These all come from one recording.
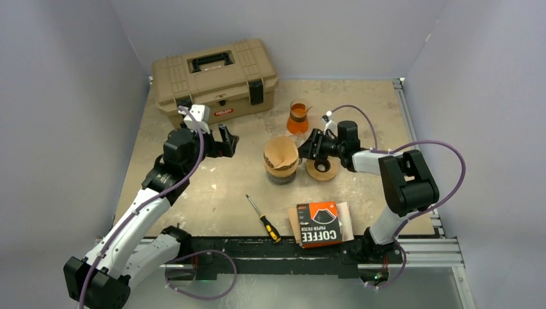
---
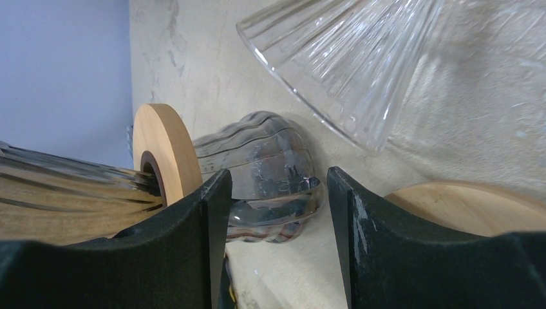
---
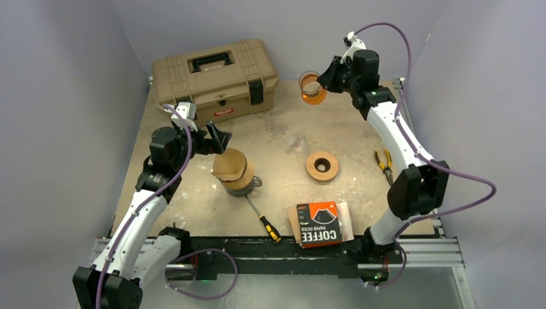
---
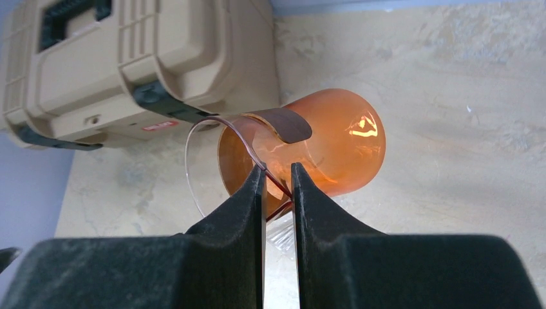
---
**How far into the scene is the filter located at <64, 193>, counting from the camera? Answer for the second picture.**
about 13.6 cm

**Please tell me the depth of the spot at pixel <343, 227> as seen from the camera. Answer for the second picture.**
about 10.7 cm

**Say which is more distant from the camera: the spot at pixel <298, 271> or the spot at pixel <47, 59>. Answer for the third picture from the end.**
the spot at pixel <47, 59>

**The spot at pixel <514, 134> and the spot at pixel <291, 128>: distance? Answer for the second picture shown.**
about 12.4 cm

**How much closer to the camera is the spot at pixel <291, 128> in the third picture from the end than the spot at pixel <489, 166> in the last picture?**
13.2 cm

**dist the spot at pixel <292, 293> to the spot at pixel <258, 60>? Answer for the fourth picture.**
about 34.1 cm

